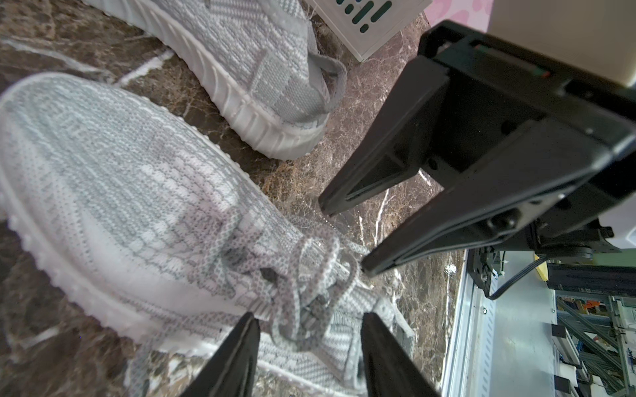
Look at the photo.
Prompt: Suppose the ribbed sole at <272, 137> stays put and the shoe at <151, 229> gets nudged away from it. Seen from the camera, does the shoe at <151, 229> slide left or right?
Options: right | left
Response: left

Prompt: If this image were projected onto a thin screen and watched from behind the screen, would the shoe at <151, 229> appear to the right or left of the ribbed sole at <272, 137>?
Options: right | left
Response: right

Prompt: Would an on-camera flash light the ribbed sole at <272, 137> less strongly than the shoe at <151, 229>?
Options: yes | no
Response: yes

